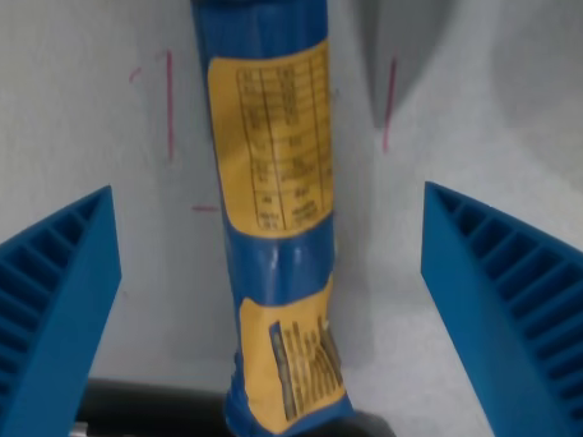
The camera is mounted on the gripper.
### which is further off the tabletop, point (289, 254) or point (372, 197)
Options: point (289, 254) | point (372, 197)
point (289, 254)

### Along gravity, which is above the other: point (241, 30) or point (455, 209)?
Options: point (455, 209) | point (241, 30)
point (455, 209)

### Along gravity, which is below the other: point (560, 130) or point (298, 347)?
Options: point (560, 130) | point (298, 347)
point (560, 130)

